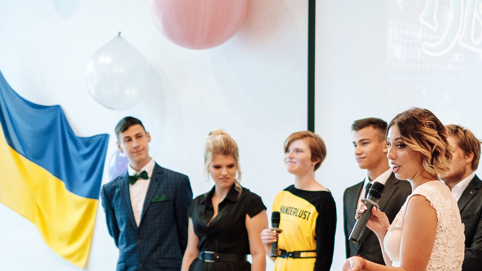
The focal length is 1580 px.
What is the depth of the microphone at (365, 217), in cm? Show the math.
Opposite edges: (380, 181), (353, 242)
Actual span across the line of sight ≈ 23.8 cm
Span in the image = √((380 - 353)² + (242 - 181)²) = 67 px
Depth = focal length × actual span / span in the image = 1580 × 23.8 / 67 = 561.3 cm
